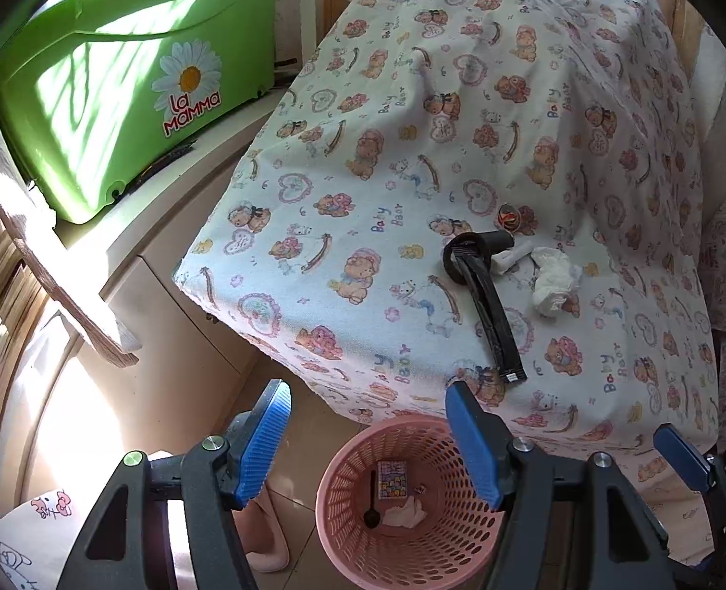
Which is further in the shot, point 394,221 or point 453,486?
point 453,486

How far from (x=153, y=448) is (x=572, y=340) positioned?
50.9 centimetres

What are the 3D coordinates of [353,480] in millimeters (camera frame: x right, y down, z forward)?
(-17, 320, 438)

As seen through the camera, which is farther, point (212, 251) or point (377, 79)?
point (377, 79)

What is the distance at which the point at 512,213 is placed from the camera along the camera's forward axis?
8.83 inches

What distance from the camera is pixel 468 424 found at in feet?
0.28

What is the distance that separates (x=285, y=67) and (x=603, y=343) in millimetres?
591

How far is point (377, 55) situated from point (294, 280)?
0.27 metres

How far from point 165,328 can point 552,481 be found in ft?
1.25

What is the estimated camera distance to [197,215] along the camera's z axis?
302 millimetres

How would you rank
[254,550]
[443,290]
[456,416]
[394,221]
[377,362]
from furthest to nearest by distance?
[254,550]
[394,221]
[443,290]
[377,362]
[456,416]

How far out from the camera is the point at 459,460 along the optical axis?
1.234 ft

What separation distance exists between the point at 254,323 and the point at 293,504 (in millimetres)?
446

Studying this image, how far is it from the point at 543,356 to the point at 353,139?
233 mm

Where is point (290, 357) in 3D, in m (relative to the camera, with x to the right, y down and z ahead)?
(-0.057, 0.049, 0.226)

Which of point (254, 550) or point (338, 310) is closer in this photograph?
point (338, 310)

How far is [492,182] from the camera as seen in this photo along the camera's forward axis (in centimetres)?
23.9

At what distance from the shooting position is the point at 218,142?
11.48 inches

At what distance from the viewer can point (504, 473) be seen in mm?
62

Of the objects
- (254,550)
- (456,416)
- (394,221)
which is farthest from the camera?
(254,550)

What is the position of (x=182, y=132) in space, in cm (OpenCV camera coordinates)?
(-22.4, -20.6, 27.7)

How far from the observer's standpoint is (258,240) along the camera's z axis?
8.50 inches

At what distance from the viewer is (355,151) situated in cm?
24.6
